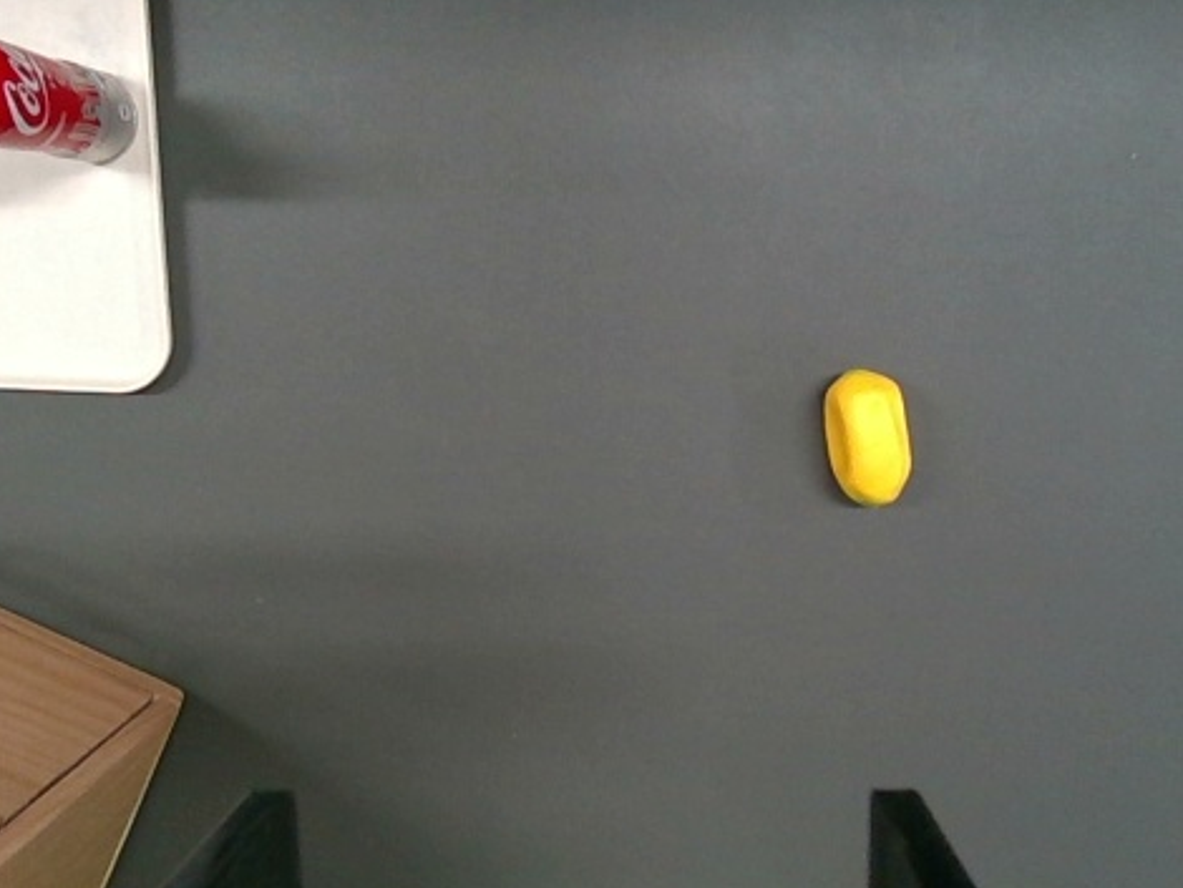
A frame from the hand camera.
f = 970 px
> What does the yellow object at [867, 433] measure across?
0.046 m
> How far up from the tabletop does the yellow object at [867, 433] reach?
0.048 m
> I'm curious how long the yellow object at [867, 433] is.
0.080 m
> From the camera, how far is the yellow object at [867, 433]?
0.556 m
